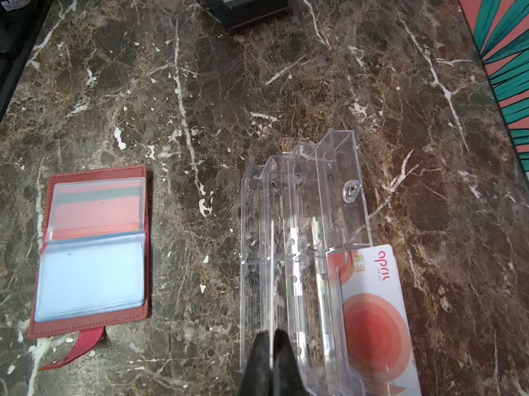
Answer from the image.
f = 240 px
Prompt: To get the red-orange circle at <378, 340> more centred, should the arm rotate the camera a bit right?
A. no B. yes
Response: B. yes

Prompt: To reach the red-orange circle from the image centre, should the gripper move towards or away from the image's left edge?
A. towards B. away from
Response: B. away from

Prompt: To tow the red card holder at <49, 328> toward the nearer side edge of the picture, do you pull it left?
A. yes B. no
Response: A. yes

